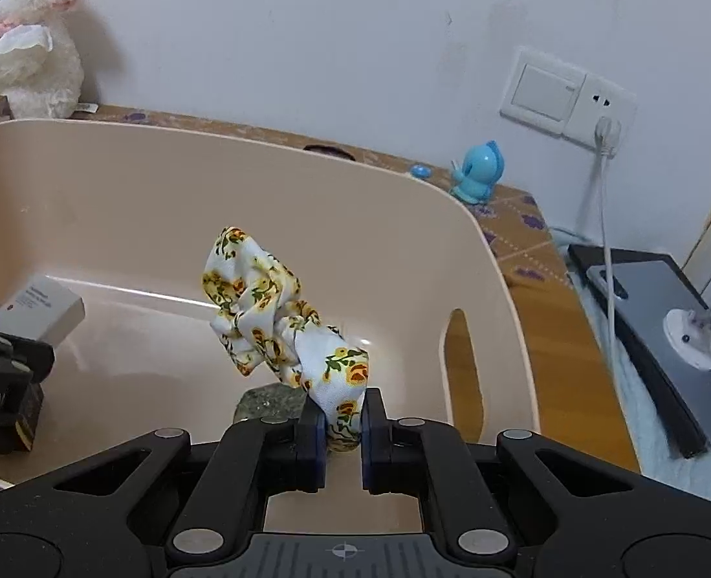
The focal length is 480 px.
1. For the floral scrunchie and the spot at pixel (588, 505), which is farther from the camera? Not visible? Then just say 'unknown'.
the floral scrunchie
2. Any beige plastic basin in view? (Y/N)
Y
